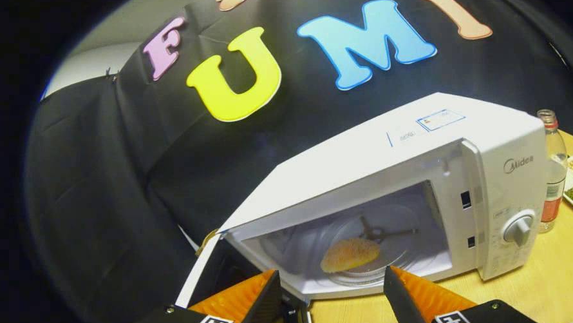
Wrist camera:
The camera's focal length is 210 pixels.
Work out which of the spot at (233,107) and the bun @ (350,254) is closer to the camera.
The bun @ (350,254)

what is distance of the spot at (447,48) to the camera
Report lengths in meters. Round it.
0.36 meters

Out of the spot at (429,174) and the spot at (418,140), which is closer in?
The spot at (429,174)

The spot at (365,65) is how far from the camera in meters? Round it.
0.47 meters

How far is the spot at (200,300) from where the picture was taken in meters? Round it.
0.15 meters

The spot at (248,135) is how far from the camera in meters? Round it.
0.62 meters

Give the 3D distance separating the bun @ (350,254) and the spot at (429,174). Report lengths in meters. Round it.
0.25 meters

